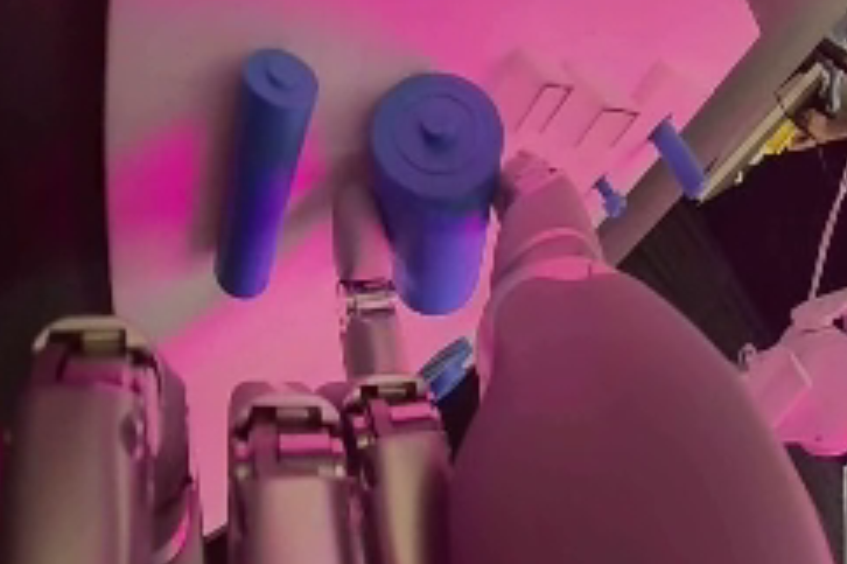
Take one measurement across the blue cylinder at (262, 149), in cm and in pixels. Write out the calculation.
Physical size ≈ 4.7 cm
Edges: (228, 290), (286, 55)
Size in pixels = √((286 - 228)² + (290 - 55)²) = 242 px
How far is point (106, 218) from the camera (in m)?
0.08
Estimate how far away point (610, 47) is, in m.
0.17
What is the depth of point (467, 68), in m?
0.13
